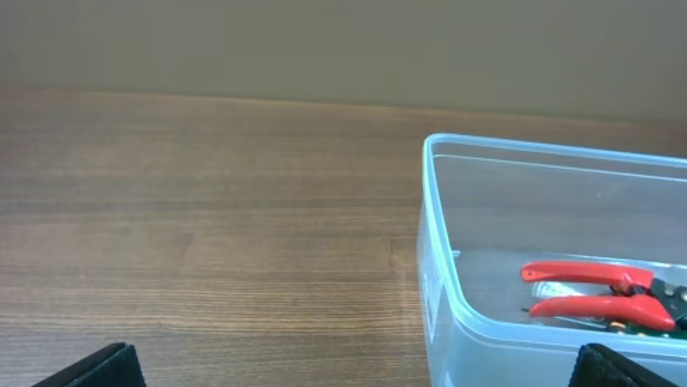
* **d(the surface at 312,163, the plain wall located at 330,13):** 20.4 centimeters.
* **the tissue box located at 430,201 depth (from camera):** Not found.
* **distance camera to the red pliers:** 33.4 centimeters.
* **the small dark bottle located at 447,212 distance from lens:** No small dark bottle in view.
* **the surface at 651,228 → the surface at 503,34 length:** 32.2 centimeters.
